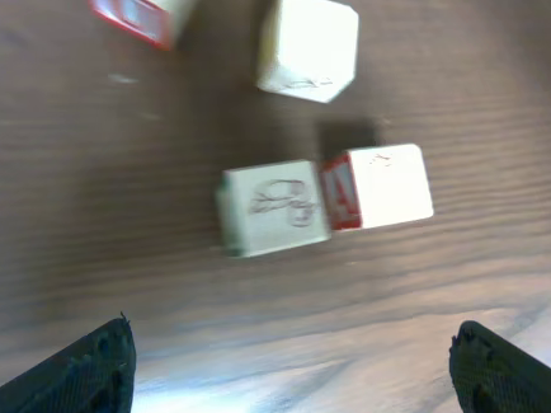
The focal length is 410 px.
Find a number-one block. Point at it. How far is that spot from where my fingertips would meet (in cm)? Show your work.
Where the fingertips would meet: pixel (289, 345), depth ≈ 9.5 cm
Number-one block: pixel (373, 179), depth ≈ 15.5 cm
Forward = object depth − fingertip depth = 15.5 − 9.5 = 6.0 cm
Right of the fingertips ≈ 3.1 cm
Down from the fingertips ≈ -4.1 cm
Total distance = √(forward² + right² + down²) = √(6.0² + 3.1² + (-4.1)²) = 7.9 cm
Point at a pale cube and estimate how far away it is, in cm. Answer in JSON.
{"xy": [309, 41], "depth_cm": 15.4}
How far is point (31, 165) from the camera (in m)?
0.146
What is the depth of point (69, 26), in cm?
15.7
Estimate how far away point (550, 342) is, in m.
0.206
